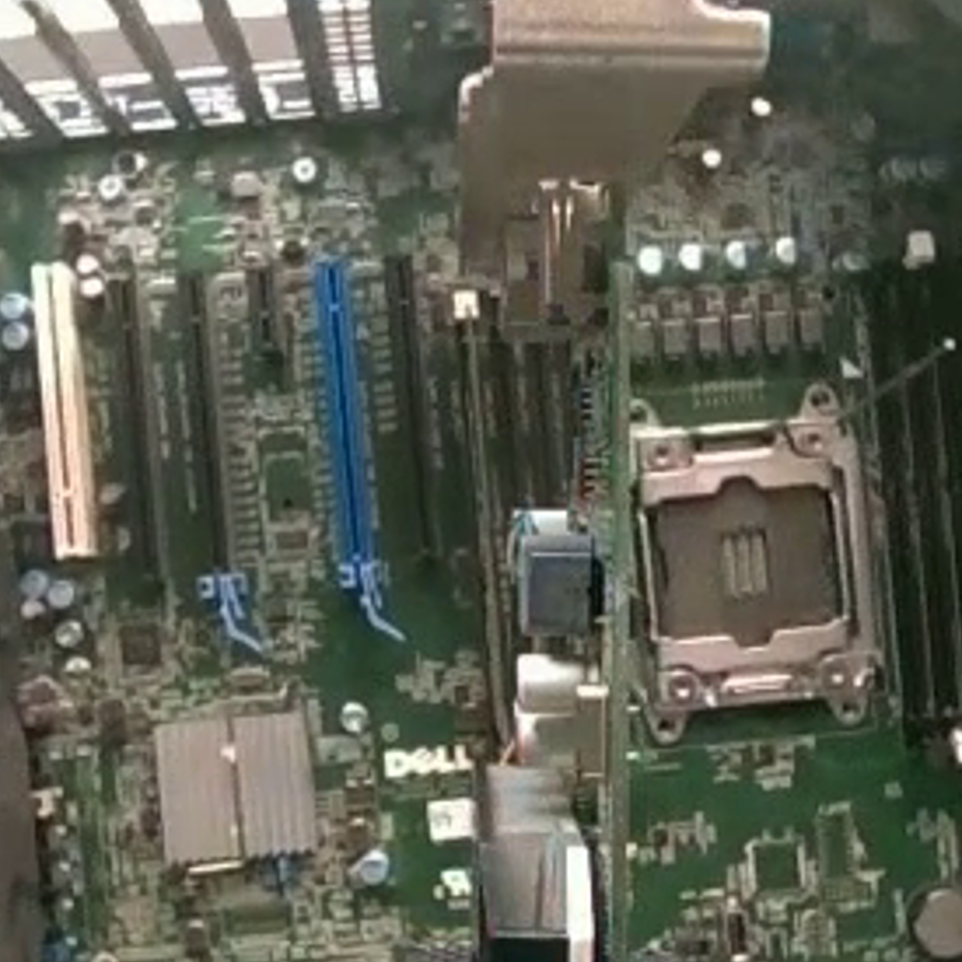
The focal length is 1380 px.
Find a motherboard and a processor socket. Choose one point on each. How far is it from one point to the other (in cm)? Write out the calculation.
Motherboard: at (362, 533), depth ~ 40.5 cm
Processor socket: at (750, 512), depth ~ 41.5 cm
Offset in the image plane ~ 11.6 cm
Depth offset = 41.5 - 40.5 = 1.0 cm
Total distance = sqrt(offset in the image plane**2 + depth offset**2) = sqrt(11.6**2 + 1.0**2) = 11.6 cm
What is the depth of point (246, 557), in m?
0.412
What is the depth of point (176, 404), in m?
0.413
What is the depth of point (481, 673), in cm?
41.4
